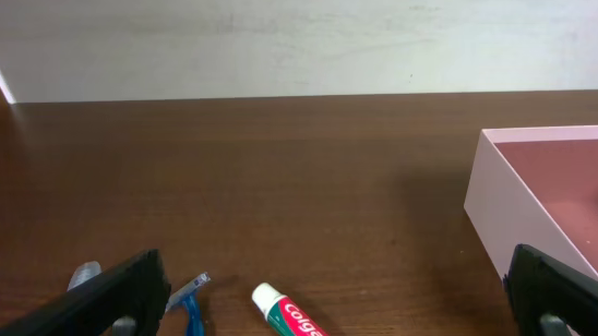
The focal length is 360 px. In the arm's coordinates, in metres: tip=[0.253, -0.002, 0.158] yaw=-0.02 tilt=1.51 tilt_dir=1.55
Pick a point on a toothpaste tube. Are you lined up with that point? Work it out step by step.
Toothpaste tube: at (287, 319)
Where the gripper would land if lowered vertically: below the picture
Error right in the picture ≈ -0.037 m
Error up in the picture ≈ 0.082 m
Picture right, in the arm's axes = (cos(yaw), sin(yaw)) = (cos(-0.02), sin(-0.02)) = (1.000, -0.020)
Picture up, in the arm's axes = (-sin(yaw), cos(yaw)) = (0.020, 1.000)
Move = error right × picture right + error up × picture up = -0.037 × (1.000, -0.020) + 0.082 × (0.020, 1.000) = (-0.035, 0.083) m
New position = tip + move = (0.253, -0.002) + (-0.035, 0.083) = (0.218, 0.081) m
Distance to move = √((-0.035)² + 0.083²) = 0.090 m
Lined up (within 0.02 m)? 0.090 ≥ 0.02, so no
